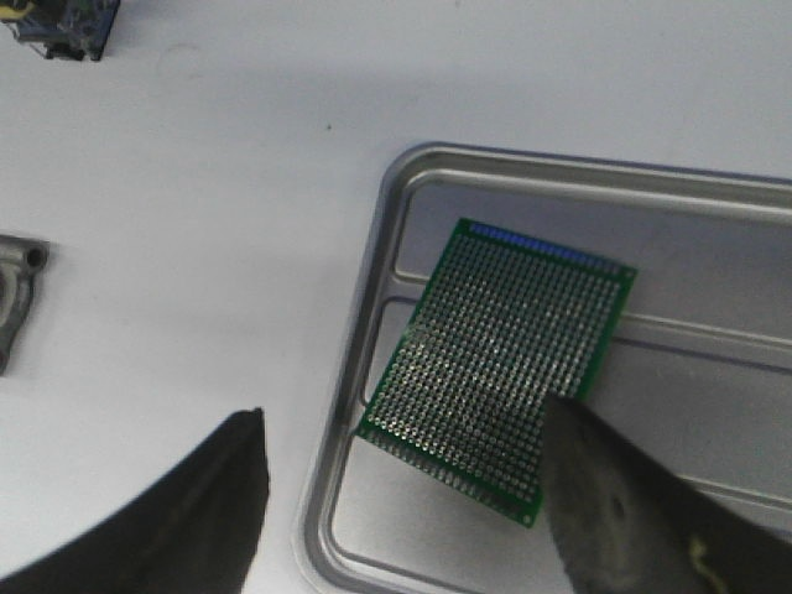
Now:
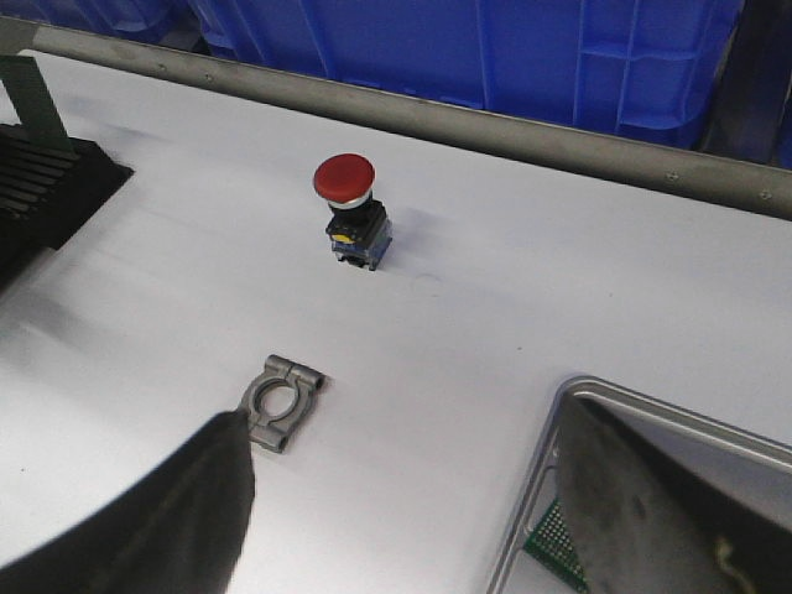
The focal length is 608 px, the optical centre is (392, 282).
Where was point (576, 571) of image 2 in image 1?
[437, 447]
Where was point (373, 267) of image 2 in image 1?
[96, 56]
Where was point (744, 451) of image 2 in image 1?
[678, 199]
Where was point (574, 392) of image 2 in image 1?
[414, 175]
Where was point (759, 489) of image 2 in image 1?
[706, 254]
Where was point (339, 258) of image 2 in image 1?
[44, 53]
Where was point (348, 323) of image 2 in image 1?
[72, 153]
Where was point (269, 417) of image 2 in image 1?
out of view
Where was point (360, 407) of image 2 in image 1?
[106, 278]
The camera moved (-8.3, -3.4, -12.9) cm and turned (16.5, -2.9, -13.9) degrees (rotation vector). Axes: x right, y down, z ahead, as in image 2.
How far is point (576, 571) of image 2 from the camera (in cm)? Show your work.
In image 1: (437, 447)
Lens distortion: small
Without the rotation = (437, 447) rotated by (-16.5, 2.9, 13.9) degrees = (406, 668)
Parallax in x = 406 - 576 = -170 px
Pixels from centre = 406 - 392 = 14 px
Depth = (focal length * move right - pixels from centre * move ahead) / parallax = (608 * (-8.3) - 14 * (-12.9)) / (-170) = (-5046.4 - (-180.6)) / (-170) = -4865.8 / (-170) = 28.6 cm
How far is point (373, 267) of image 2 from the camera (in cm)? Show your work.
In image 1: (96, 56)
Lens distortion: small
Without the rotation = (96, 56) rotated by (-16.5, 2.9, 13.9) degrees = (190, 188)
Parallax in x = 190 - 373 = -183 px
Pixels from centre = 190 - 392 = -202 px
Depth = (focal length * move right - pixels from centre * move ahead) / parallax = (608 * (-8.3) - (-202) * (-12.9)) / (-183) = (-5046.4 - 2605.8) / (-183) = -7652.2 / (-183) = 41.8 cm
